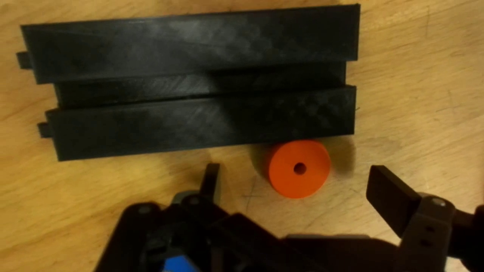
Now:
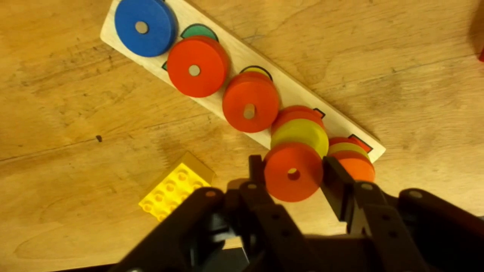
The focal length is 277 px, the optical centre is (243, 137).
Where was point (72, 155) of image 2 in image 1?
out of view
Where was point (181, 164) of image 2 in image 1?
out of view
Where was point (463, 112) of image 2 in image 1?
out of view
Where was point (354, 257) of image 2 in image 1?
on the gripper
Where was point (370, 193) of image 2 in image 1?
on the gripper
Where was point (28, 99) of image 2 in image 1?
out of view
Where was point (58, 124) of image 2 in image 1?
out of view
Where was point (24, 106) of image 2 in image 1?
out of view
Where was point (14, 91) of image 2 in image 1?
out of view
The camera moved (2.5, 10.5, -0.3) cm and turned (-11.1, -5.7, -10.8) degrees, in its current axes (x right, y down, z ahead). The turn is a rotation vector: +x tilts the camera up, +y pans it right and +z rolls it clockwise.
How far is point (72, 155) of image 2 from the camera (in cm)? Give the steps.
Same point in image 1: out of view, so can't triangulate
Depth by eye ≈ 24.6 cm
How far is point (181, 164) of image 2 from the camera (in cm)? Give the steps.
Same point in image 1: out of view, so can't triangulate
Depth by eye ≈ 21.8 cm
